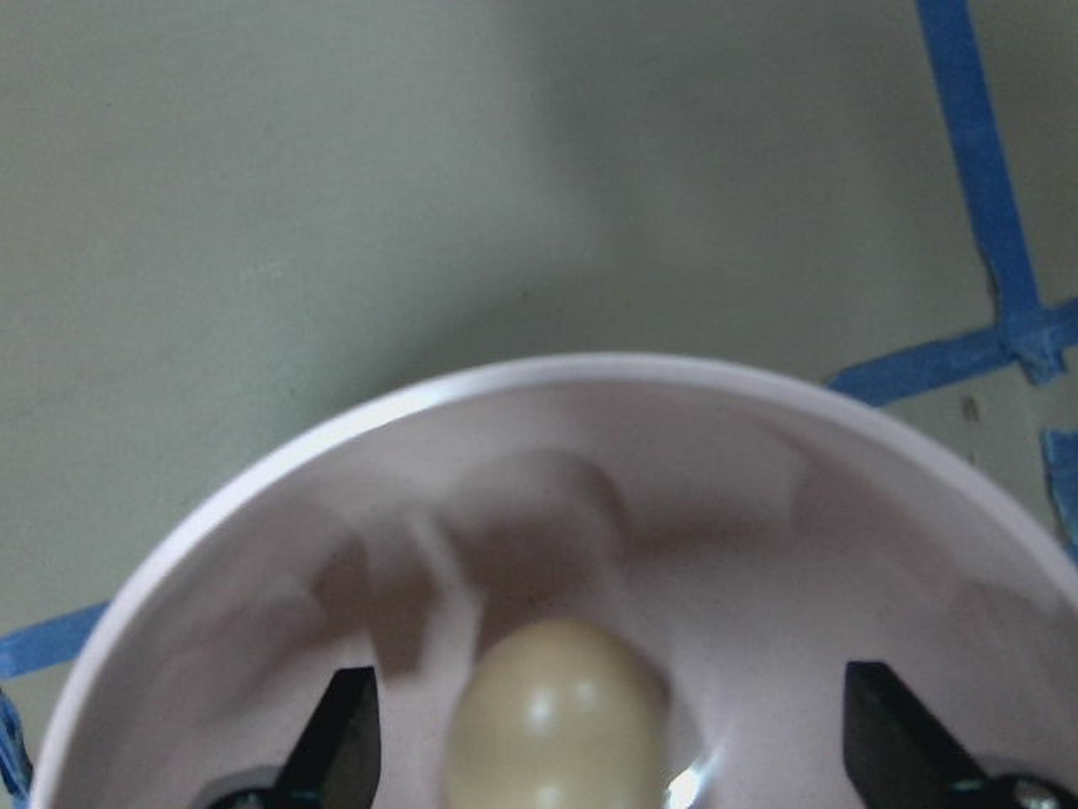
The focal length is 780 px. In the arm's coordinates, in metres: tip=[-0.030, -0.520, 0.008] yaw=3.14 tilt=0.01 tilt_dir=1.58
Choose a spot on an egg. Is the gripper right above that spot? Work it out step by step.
Egg: at (556, 718)
Where the gripper would land: (603, 686)
Offset right in the picture: about -0.010 m
Offset up in the picture: about 0.003 m
Picture right, in the arm's axes = (cos(yaw), sin(yaw)) = (cos(3.14), sin(3.14)) = (-1.000, 0.002)
Picture up, in the arm's axes = (-sin(yaw), cos(yaw)) = (-0.002, -1.000)
Move = offset right * picture right + offset up * picture up = -0.010 * (-1.000, 0.002) + 0.003 * (-0.002, -1.000) = (0.010, -0.003) m
Target = tip + move = (-0.030, -0.520) + (0.010, -0.003) = (-0.020, -0.523) m
Length of the move = sqrt(0.010^2 + (-0.003)^2) = 0.010 m
Lined up (within 0.02 m)? 0.010 < 0.02, so yes
